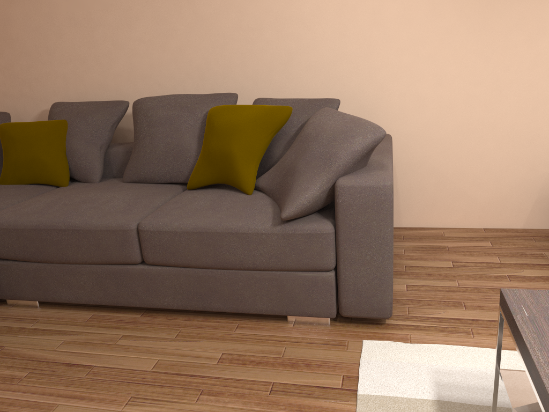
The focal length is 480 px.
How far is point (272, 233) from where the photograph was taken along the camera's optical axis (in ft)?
7.48

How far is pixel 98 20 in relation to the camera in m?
3.66

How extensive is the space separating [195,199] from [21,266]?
1064 millimetres

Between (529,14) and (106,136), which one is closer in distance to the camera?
(529,14)

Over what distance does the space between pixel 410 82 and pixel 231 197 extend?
5.14 ft

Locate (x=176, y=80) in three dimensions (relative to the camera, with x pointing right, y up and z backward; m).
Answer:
(-0.76, 0.97, -3.67)

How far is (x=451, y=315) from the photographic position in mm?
2408

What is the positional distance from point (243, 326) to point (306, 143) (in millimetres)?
993

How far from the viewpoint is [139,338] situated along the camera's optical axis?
241cm

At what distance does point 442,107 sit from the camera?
3300 mm

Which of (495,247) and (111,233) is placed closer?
(111,233)

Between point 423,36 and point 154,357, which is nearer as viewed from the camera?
point 154,357

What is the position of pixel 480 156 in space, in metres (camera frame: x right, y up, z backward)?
(1.45, 0.35, -3.34)

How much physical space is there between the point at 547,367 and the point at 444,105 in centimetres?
247

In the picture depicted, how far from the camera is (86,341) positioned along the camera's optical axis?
2422 millimetres

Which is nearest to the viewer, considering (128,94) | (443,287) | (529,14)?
(443,287)

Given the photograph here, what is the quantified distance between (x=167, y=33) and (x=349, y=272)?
2.38 meters

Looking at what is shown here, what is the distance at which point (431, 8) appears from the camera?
3.13 meters

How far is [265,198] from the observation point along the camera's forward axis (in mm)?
2585

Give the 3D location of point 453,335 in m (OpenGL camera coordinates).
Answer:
(0.85, -0.61, -2.24)

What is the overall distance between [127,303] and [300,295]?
3.21ft

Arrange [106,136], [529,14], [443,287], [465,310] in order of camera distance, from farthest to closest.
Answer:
[106,136] → [529,14] → [443,287] → [465,310]

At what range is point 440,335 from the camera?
7.39 ft
